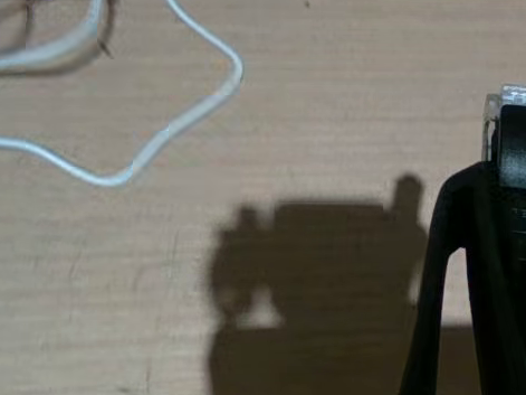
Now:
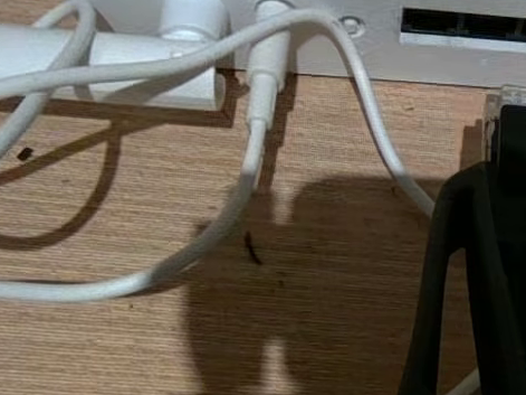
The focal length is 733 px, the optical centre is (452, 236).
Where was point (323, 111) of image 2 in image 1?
out of view
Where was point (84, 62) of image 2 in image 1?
out of view
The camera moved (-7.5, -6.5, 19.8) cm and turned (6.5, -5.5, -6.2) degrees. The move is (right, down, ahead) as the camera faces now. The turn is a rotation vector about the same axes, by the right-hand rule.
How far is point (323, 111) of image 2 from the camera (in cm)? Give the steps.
Same point in image 1: out of view, so can't triangulate
Depth ≈ 18.6 cm
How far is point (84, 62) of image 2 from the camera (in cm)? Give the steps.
Same point in image 1: out of view, so can't triangulate
Depth ≈ 15.1 cm
